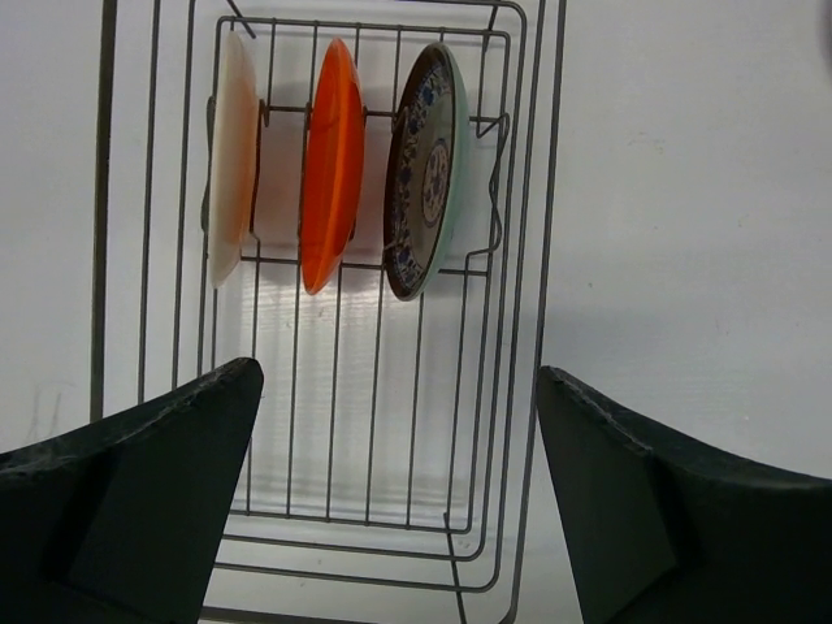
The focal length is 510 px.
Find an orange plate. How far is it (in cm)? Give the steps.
Position in the image: (336, 124)
Edges: (326, 282), (342, 42)
Apparent span = √((342 - 326)² + (282 - 42)²) = 241 px
Actual span ≈ 13.1 cm
Distance from the camera = focal length · actual span / apparent span = 510 · 13.1 / 241 = 27.7 cm
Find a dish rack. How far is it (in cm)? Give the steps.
Position in the image: (380, 510)
Edges: (94, 303), (542, 314)
Apparent span = √((542 - 94)² + (314 - 303)²) = 448 px
Actual span ≈ 34.7 cm
Distance from the camera = focal length · actual span / apparent span = 510 · 34.7 / 448 = 39.5 cm
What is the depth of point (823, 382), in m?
0.380
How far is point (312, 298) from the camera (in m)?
0.388
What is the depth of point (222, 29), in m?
0.381
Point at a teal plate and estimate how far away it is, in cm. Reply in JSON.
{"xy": [429, 148], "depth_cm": 30.7}
